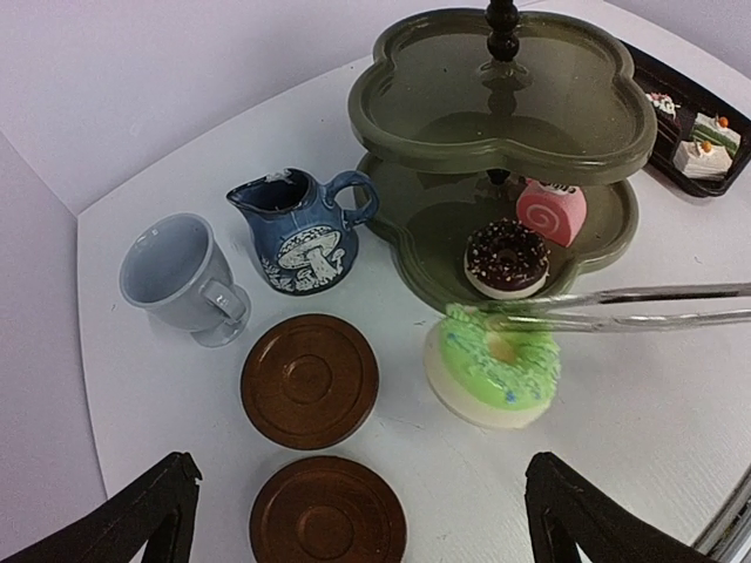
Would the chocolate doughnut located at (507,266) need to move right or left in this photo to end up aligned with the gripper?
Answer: left
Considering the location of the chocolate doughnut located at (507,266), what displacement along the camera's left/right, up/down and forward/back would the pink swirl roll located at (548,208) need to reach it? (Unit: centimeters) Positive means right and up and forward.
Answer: (-4.7, -5.0, -2.1)
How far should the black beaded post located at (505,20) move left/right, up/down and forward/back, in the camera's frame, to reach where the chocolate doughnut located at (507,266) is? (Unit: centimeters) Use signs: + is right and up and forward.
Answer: (+1.3, -16.6, +6.7)
